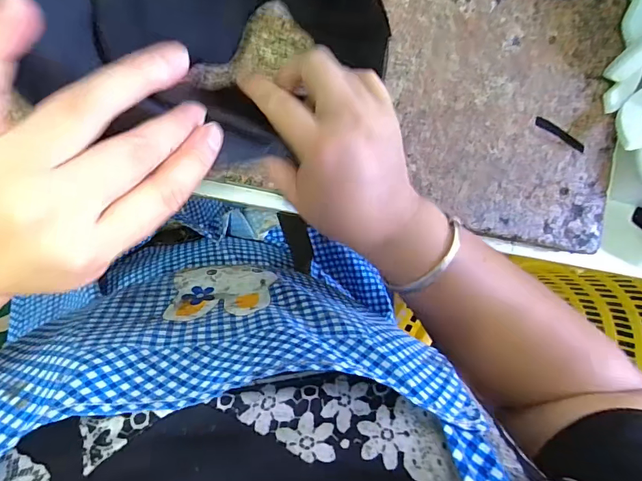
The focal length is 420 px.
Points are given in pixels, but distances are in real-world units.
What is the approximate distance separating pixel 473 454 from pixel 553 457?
9.9cm

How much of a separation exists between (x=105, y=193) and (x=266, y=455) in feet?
0.395

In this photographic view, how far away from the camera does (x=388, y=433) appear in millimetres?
180

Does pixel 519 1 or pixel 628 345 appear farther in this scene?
pixel 628 345

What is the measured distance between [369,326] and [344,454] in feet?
0.258

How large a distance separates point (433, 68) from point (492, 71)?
0.057m

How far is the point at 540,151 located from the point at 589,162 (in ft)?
0.172

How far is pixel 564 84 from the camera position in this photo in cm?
40.6

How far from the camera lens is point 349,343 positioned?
21.3 centimetres

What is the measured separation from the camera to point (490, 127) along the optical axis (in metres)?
0.385

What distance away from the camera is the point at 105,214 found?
16.0 cm

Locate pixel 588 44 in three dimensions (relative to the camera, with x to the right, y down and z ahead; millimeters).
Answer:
(250, -184, 411)

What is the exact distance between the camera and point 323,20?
30.6 cm

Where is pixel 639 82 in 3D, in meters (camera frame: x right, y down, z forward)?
(0.296, -0.148, 0.413)

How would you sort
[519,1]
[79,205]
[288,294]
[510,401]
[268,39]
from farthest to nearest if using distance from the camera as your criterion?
[519,1]
[268,39]
[510,401]
[288,294]
[79,205]

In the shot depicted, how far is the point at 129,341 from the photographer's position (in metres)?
0.197

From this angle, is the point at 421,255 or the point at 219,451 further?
the point at 421,255

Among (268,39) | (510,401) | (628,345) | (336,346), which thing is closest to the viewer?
(336,346)

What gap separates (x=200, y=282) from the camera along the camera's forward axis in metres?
0.277

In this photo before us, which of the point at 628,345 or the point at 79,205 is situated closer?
the point at 79,205

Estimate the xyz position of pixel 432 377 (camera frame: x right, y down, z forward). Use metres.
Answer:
(0.055, 0.069, 0.215)

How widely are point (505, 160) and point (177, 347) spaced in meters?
0.329

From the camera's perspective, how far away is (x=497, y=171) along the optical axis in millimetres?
389
